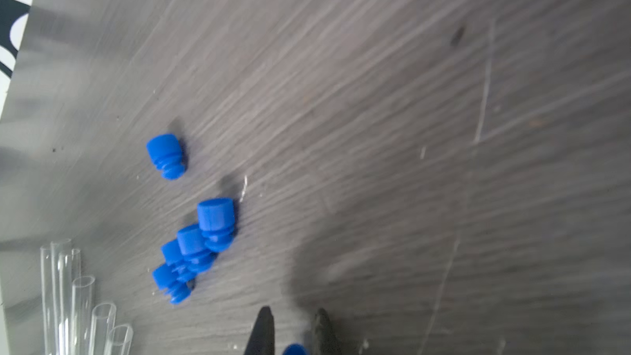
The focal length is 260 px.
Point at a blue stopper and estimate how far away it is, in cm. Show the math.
Location: (163, 147)
Endpoints: (152, 162), (181, 152)
Apparent size = sqrt((181 - 152)**2 + (162 - 152)**2) = 31 px
Actual size ~ 1.5 cm
Distance = focal length * actual size / apparent size = 260 * 1.5 / 31 = 12.6 cm
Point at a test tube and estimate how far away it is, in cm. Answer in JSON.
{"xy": [48, 255], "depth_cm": 27.8}
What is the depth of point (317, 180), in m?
0.10
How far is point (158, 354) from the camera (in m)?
0.17
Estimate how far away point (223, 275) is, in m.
0.13
